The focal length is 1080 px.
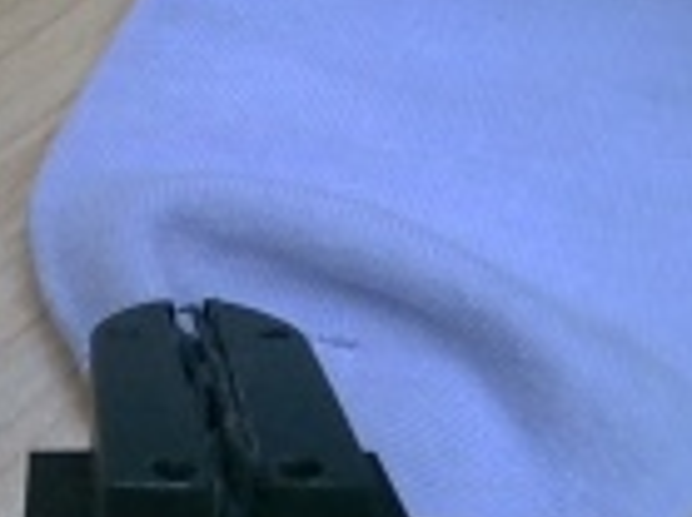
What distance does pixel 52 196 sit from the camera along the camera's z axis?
11.8 cm

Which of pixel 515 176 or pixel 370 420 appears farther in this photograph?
pixel 515 176

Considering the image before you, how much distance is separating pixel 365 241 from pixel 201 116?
2.5cm

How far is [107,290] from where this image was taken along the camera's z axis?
0.336 ft

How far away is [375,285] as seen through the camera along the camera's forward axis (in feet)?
0.359

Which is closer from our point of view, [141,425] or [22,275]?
[141,425]

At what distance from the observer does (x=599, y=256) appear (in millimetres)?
123

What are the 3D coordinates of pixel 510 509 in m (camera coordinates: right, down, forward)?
(0.014, 0.023, 0.102)

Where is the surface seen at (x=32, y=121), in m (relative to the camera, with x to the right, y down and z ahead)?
(-0.038, -0.017, 0.130)

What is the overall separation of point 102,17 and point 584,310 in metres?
0.070

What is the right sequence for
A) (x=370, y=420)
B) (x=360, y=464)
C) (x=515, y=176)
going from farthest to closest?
(x=515, y=176), (x=370, y=420), (x=360, y=464)

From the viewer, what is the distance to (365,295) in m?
0.110

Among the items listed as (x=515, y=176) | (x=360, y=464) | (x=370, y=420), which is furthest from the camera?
(x=515, y=176)

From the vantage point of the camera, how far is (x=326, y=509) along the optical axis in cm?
7.4

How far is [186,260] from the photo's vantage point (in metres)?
0.105

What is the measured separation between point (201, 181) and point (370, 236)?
0.018m

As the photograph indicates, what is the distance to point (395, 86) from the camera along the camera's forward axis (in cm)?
13.1

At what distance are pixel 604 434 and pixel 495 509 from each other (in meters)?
0.013

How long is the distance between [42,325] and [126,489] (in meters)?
0.046

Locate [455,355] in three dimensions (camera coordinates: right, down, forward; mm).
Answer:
(10, 9, 109)

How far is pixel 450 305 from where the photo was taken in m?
0.109
